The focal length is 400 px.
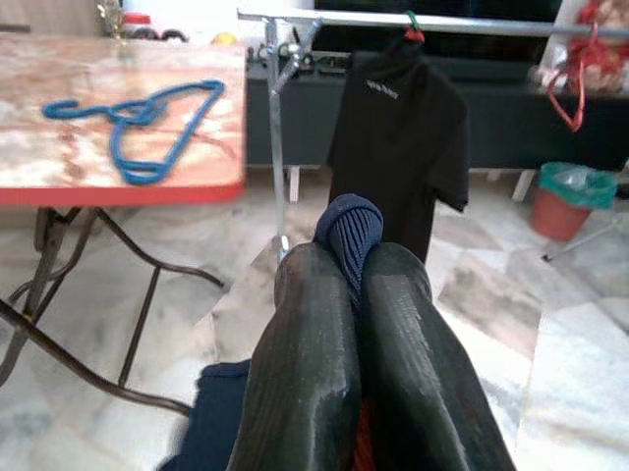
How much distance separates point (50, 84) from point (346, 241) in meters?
0.707

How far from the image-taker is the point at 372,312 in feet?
0.223

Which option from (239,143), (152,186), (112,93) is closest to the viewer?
(152,186)

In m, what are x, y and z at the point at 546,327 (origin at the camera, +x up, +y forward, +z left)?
(-0.294, 1.264, -0.724)

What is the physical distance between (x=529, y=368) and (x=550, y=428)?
0.177 meters

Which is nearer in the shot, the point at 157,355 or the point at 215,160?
the point at 215,160

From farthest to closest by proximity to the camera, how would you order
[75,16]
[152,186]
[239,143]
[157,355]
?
[75,16] → [157,355] → [239,143] → [152,186]

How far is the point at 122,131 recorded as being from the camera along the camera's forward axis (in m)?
0.436

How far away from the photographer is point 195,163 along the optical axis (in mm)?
382

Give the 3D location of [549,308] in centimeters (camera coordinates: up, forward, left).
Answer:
(-24.9, 133.6, -77.5)

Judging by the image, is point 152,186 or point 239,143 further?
point 239,143

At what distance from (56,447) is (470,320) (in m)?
1.139

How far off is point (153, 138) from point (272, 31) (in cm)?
44.7

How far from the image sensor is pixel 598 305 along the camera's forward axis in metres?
1.370

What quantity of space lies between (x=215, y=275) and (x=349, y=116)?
0.742 metres

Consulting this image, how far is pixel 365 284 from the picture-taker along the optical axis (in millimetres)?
76

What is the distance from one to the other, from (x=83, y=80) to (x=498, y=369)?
1.176 metres

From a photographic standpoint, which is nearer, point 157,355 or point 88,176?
point 88,176

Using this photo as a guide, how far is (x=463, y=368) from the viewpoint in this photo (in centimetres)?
6.1

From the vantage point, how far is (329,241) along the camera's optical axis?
0.284ft

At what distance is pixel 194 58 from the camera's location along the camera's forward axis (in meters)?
0.850

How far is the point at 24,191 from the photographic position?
326mm

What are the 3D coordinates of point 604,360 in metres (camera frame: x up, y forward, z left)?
(-0.369, 1.167, -0.837)
